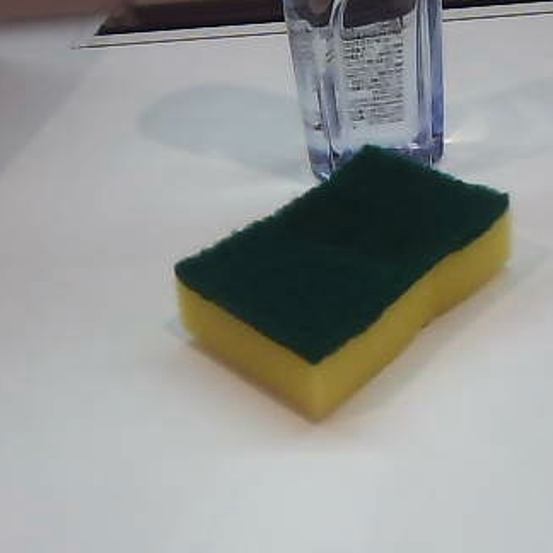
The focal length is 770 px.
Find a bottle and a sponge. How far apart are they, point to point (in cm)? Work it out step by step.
Bottle: at (362, 57), depth ≈ 30.3 cm
Sponge: at (345, 273), depth ≈ 25.7 cm
Difference in the image plane ≈ 9.0 cm
Depth difference = 30.3 - 25.7 = 4.6 cm
Total distance = sqrt(difference in the image plane^2 + depth difference^2) = sqrt(9.0^2 + 4.6^2) = 10.1 cm
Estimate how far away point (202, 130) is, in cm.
39.9
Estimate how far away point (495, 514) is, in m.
0.215
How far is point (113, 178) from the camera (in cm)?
37.2
